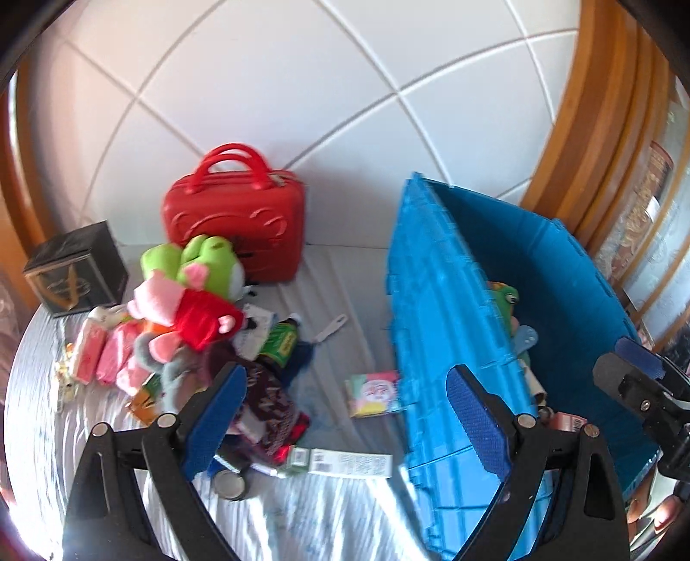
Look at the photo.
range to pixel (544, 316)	50.5 cm.
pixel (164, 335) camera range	34.2 cm.
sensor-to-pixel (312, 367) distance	48.5 cm.
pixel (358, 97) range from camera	46.6 cm.
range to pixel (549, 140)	47.5 cm.
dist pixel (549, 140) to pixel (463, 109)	27.5 cm.
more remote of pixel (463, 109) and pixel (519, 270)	Pixel (519, 270).
